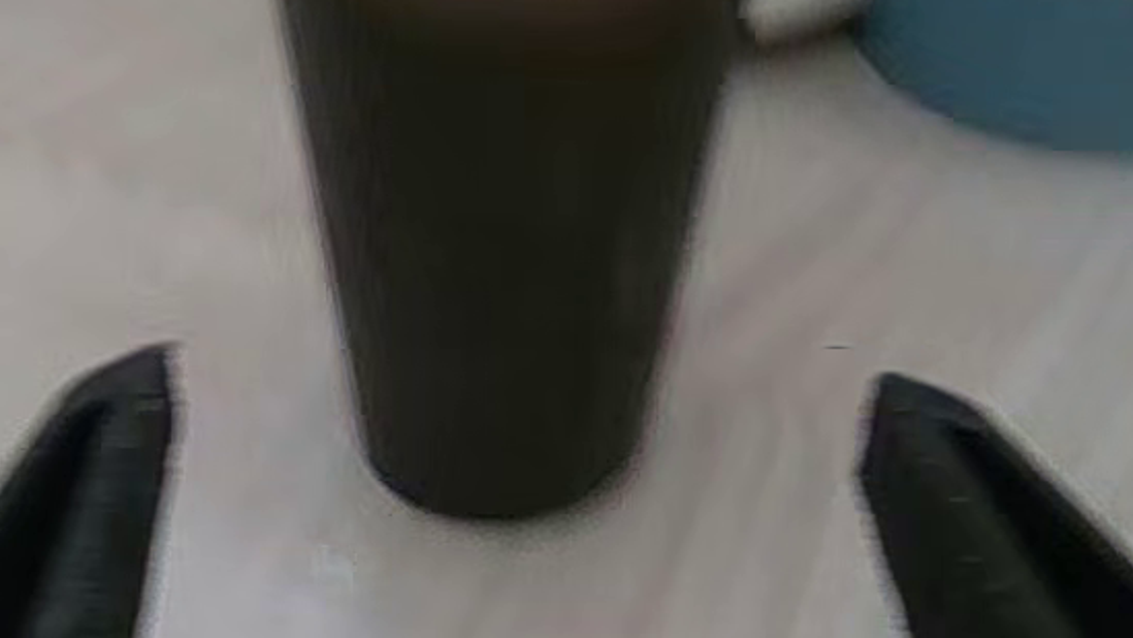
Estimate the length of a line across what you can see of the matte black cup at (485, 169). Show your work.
Real span ≈ 7.0 cm
Edge pixels: (319, 200), (711, 129)
Span in pixels = √((711 − 319)² + (200 − 129)²) = 398 px
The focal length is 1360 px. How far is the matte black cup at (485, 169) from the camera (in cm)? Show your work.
Distance = focal length × real span ÷ span in pixels = 1360 × 7.0 ÷ 398 = 23.9 cm
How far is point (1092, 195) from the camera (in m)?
0.369
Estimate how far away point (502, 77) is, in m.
0.206
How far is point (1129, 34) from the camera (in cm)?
33.5
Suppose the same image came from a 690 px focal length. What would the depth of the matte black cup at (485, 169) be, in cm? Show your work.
Distance = focal length × real span ÷ span in pixels = 690 × 7.0 ÷ 398 = 12.1 cm
